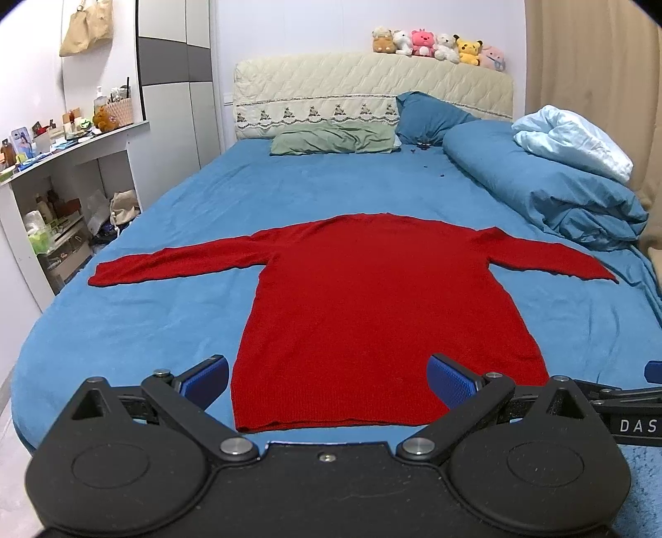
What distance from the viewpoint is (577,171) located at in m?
0.622

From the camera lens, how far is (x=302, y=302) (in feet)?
1.541

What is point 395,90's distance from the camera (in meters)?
1.557

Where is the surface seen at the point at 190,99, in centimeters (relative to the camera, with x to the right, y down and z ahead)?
(-78.0, -106.3, 136.9)

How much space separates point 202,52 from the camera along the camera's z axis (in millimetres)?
1369

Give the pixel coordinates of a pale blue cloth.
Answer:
[575, 140]

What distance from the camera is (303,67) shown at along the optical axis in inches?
59.76

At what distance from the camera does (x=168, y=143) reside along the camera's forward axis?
1219mm

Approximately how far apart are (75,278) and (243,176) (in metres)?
0.752

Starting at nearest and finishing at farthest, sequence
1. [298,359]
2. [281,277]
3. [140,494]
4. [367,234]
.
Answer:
[140,494] < [298,359] < [281,277] < [367,234]

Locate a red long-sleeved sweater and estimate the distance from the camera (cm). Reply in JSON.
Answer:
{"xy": [364, 306], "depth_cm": 45.7}

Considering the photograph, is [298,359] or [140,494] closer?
[140,494]

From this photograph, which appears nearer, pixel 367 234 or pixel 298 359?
pixel 298 359

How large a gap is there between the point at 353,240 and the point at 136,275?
470 mm

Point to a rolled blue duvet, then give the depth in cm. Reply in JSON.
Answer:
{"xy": [550, 186], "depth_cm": 63.9}

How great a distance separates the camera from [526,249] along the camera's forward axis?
1.969 ft

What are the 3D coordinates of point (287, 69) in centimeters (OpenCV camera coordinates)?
(-24.9, -133.1, 152.5)

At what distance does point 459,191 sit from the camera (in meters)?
0.939

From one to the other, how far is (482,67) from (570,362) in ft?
6.515

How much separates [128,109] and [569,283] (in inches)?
62.07
